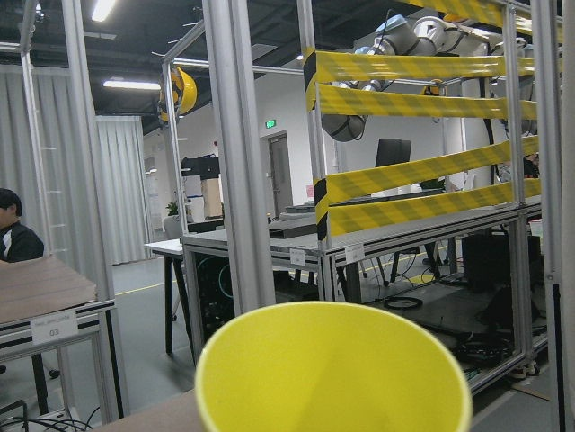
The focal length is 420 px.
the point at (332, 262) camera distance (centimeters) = 120
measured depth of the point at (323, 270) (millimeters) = 1195
